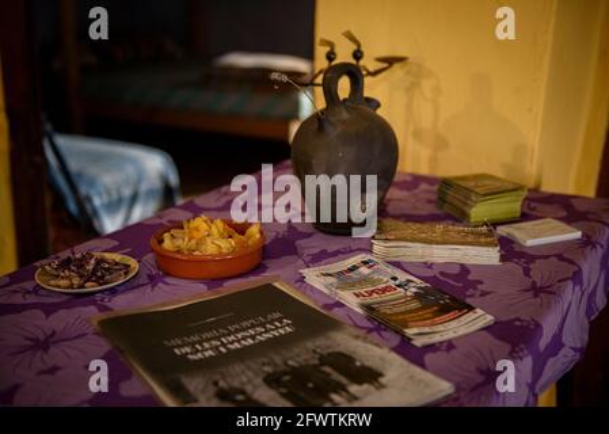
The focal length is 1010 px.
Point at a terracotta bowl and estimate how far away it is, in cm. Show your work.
Pixel: (208, 261)
Edges: (156, 259), (261, 257)
Apparent size = √((261 − 156)² + (259 − 257)²) = 105 px
Physical size ≈ 12.6 cm
Depth = focal length × physical size / apparent size = 1010 × 12.6 / 105 = 121.2 cm
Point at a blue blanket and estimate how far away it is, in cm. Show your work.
Pixel: (114, 179)
Edges: (48, 160), (179, 195)
Apparent size = √((179 − 48)² + (195 − 160)²) = 136 px
Physical size ≈ 36.6 cm
Depth = focal length × physical size / apparent size = 1010 × 36.6 / 136 = 271.8 cm
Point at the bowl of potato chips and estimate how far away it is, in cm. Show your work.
Pixel: (208, 248)
Edges: (153, 251), (263, 244)
Apparent size = √((263 − 153)² + (251 − 244)²) = 110 px
Physical size ≈ 13.4 cm
Depth = focal length × physical size / apparent size = 1010 × 13.4 / 110 = 123.0 cm
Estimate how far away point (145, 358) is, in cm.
104.6
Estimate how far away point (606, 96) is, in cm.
194.4
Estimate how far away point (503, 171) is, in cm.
168.7
